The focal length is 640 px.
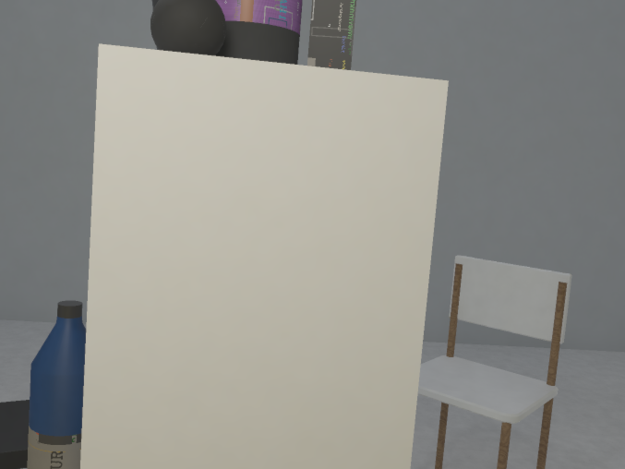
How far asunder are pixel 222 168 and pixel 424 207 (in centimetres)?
15.2

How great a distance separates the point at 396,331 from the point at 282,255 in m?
0.11

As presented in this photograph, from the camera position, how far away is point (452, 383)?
217.5cm

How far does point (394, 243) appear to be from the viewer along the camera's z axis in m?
0.48

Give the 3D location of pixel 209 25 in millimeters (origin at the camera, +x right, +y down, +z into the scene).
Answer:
(-75, -151, 459)

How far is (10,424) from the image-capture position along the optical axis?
1.04 metres

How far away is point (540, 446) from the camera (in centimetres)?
227.4

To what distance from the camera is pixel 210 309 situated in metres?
0.45

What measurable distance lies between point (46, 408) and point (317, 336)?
469mm

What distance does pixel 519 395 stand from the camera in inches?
83.24

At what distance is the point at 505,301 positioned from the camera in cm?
234.0

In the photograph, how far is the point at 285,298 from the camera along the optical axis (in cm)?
46.3

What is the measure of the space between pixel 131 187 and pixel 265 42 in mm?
168

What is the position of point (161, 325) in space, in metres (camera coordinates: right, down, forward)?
(-0.106, 0.063, 0.444)

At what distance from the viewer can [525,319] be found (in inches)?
90.45

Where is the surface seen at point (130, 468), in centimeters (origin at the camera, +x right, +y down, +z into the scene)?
(-12.9, 16.6, 45.3)
